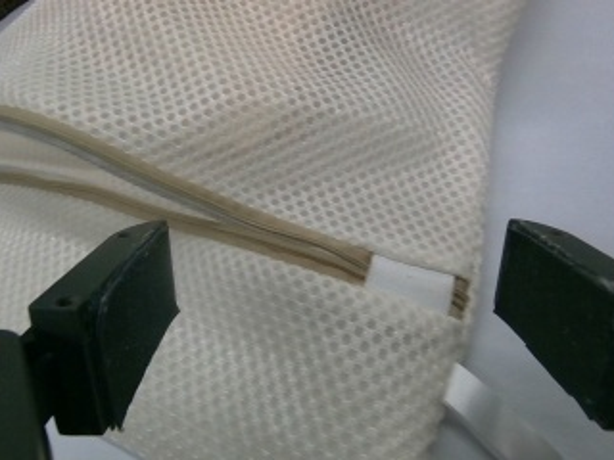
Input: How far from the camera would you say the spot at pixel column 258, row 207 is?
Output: around 13.5 cm
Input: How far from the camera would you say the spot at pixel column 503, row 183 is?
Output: around 16.6 cm
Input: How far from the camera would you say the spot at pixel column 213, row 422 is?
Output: around 12.4 cm
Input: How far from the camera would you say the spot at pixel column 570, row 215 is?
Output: around 15.1 cm
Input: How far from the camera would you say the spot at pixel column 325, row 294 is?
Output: around 12.4 cm
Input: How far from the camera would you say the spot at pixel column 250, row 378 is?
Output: around 12.3 cm
